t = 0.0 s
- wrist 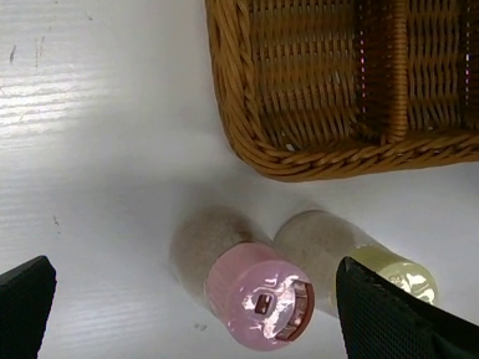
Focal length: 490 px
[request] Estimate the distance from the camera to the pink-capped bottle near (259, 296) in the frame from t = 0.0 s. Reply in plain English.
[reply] The pink-capped bottle near (259, 296) in the frame from t = 0.0 s sits 9.0 inches from the camera.
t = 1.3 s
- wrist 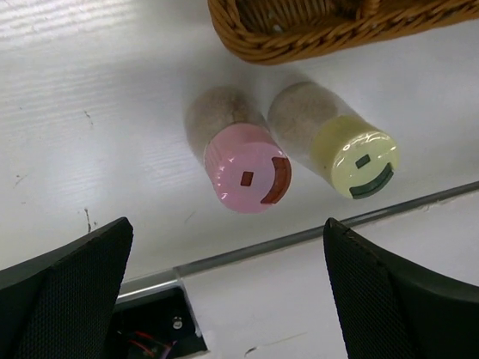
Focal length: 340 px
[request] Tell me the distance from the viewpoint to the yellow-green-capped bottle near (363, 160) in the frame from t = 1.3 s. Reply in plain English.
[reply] From the look of it, the yellow-green-capped bottle near (363, 160) in the frame from t = 1.3 s is 8.1 inches from the camera.
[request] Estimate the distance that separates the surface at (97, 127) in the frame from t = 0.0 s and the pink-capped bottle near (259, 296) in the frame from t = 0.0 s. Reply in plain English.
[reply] Between the surface at (97, 127) in the frame from t = 0.0 s and the pink-capped bottle near (259, 296) in the frame from t = 0.0 s, the distance is 5.8 inches.
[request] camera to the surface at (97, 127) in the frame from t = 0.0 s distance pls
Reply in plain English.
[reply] The photo places the surface at (97, 127) in the frame from t = 0.0 s at a depth of 11.7 inches.
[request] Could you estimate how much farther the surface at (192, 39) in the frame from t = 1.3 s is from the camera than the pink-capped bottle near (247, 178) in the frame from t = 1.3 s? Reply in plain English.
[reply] The depth of the surface at (192, 39) in the frame from t = 1.3 s exceeds that of the pink-capped bottle near (247, 178) in the frame from t = 1.3 s by 2.3 inches.
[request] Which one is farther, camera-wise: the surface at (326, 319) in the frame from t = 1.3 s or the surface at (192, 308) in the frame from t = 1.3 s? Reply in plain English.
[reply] Between the surface at (326, 319) in the frame from t = 1.3 s and the surface at (192, 308) in the frame from t = 1.3 s, the more distant from the lens is the surface at (326, 319) in the frame from t = 1.3 s.
